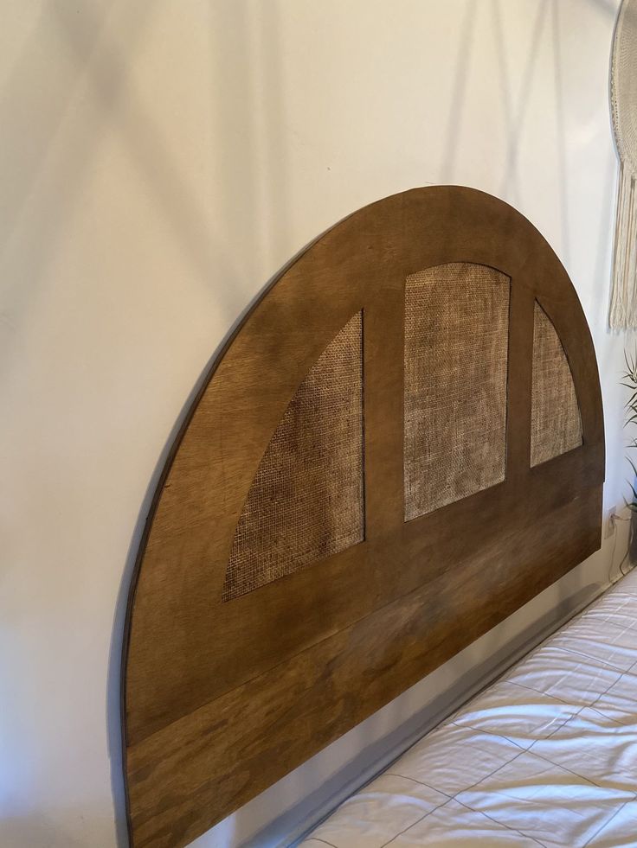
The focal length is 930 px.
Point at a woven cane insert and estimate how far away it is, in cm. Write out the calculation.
Location: (306, 475)
Opposite edges: (252, 589), (361, 315)
Size in pixels = sqrt((361 - 252)^2 + (589 - 315)^2) = 295 px
Physical size ≈ 49.7 cm
Depth = focal length * physical size / size in pixels = 930 * 49.7 / 295 = 156.7 cm
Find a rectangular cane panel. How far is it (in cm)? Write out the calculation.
Location: (454, 383)
Opposite edges: (442, 506), (463, 262)
Size in pixels = sqrt((463 - 442)^2 + (506 - 262)^2) = 245 px
Physical size ≈ 48.3 cm
Depth = focal length * physical size / size in pixels = 930 * 48.3 / 245 = 183.3 cm
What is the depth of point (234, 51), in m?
1.401
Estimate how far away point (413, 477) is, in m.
1.769
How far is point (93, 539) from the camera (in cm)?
134.1
